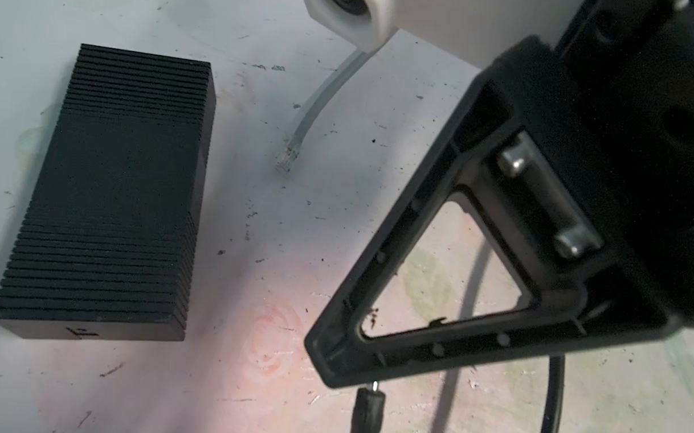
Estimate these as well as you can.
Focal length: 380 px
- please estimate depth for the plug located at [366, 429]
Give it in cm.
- 9.6 cm
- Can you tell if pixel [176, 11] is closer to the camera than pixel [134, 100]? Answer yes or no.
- no
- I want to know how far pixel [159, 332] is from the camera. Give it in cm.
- 16.3 cm
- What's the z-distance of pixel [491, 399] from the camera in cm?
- 19.4 cm
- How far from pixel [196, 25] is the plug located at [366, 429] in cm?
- 27.2 cm
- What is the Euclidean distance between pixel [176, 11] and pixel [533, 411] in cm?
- 32.5 cm
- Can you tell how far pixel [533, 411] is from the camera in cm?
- 19.6 cm
